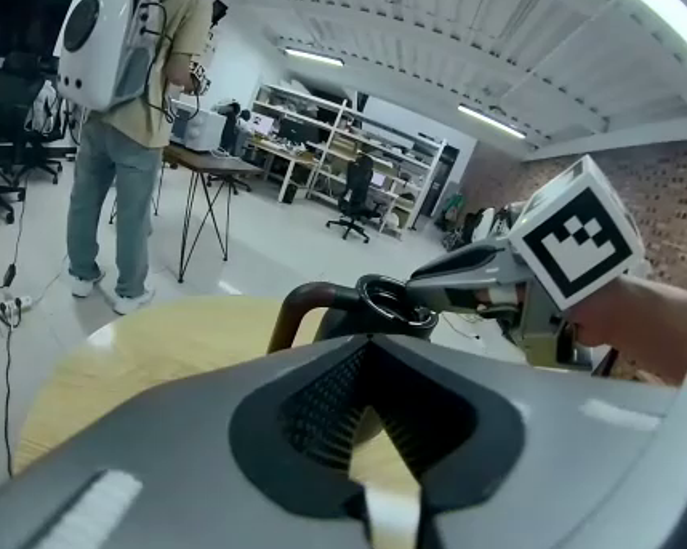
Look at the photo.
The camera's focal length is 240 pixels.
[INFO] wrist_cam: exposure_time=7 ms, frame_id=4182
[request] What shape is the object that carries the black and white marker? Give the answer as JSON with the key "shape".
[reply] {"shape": "cube"}
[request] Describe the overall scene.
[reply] A grey gripper is in the foreground, with a dark, brown-handled pot just beyond it by a pale wooden table. Someone stands on the left wearing a white case on their back, and a hand or arm is visible on the right near a cube with a marker on it. Behind them is a bright workspace with a white floor, desks, chairs, shelves and a brick wall.
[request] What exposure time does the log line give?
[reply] The log line gives an exposure time of 7 ms.
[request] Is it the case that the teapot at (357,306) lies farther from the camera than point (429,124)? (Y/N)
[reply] N
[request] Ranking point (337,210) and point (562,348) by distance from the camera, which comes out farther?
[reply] point (337,210)
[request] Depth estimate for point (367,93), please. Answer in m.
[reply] 3.83
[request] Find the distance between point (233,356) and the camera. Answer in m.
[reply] 0.38
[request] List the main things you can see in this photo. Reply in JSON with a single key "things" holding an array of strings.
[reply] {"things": ["gripper", "dark pot with a brown handle", "wooden table", "cube with a black and white marker", "standing person", "white backpack-like case", "office chairs", "shelves", "ceiling lights", "brick wall"]}
